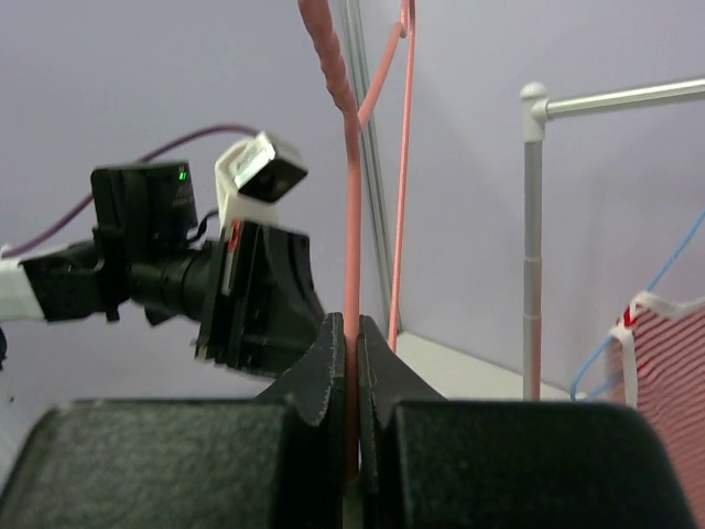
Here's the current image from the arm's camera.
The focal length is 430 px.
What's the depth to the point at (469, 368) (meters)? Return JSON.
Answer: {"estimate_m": 0.944}
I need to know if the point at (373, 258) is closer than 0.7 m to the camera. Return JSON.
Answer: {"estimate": false}
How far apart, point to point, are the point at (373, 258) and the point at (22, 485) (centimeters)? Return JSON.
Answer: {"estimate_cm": 108.9}
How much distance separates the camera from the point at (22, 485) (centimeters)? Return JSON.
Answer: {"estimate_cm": 3.0}
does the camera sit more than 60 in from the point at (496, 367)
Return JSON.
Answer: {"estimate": false}
